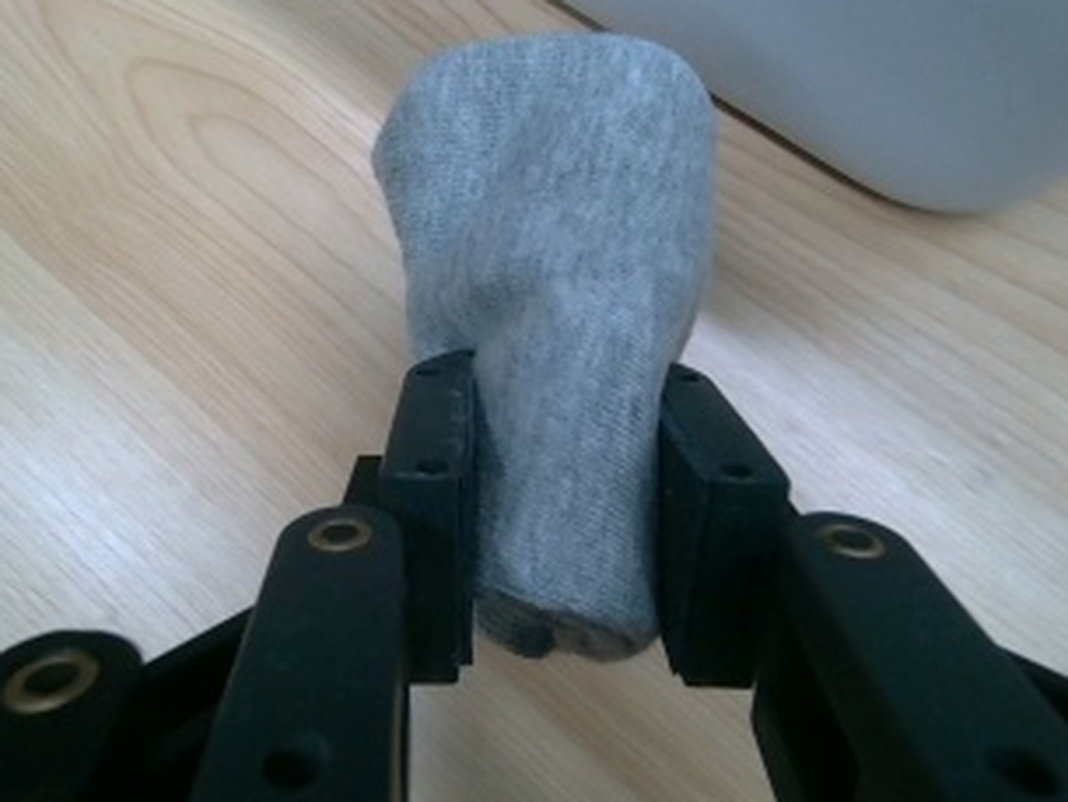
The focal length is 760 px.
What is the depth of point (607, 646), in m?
0.08
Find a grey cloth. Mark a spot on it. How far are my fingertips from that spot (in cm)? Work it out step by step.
Where the fingertips would meet: at (549, 436), depth ~ 11.2 cm
Grey cloth: at (544, 145), depth ~ 9.0 cm
Forward = object depth - fingertip depth = 9.0 - 11.2 = -2.2 cm
Right of the fingertips ~ -0.2 cm
Down from the fingertips ~ -3.6 cm
Distance = sqrt(forward**2 + right**2 + down**2) = sqrt((-2.2)**2 + (-0.2)**2 + (-3.6)**2) = 4.2 cm
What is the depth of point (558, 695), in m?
0.14
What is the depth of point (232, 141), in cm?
16.9
